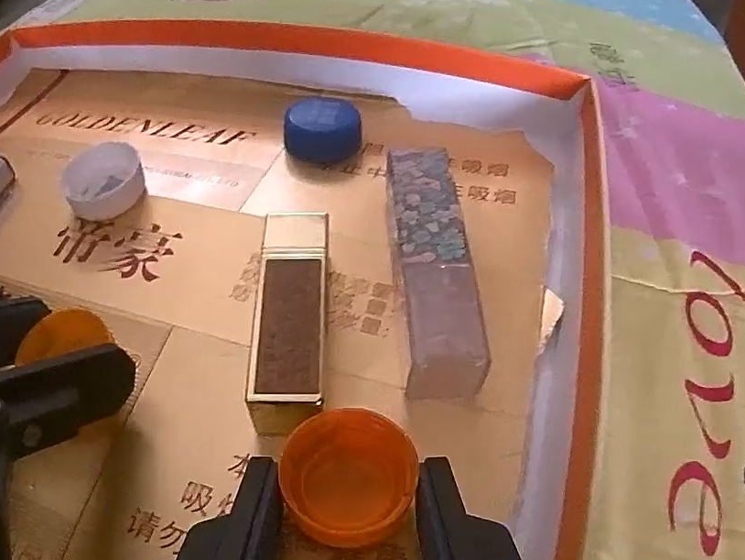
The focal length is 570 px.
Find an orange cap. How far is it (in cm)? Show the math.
Pixel: (350, 467)
Endpoints: (348, 409), (348, 547)
Span in the image = 547 - 409 = 138 px
True span ≈ 3.0 cm
Distance from the camera = focal length * true span / span in the image = 570 * 3.0 / 138 = 12.4 cm
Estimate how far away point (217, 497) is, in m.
0.129
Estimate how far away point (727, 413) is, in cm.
14.4
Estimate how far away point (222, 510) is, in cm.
12.7
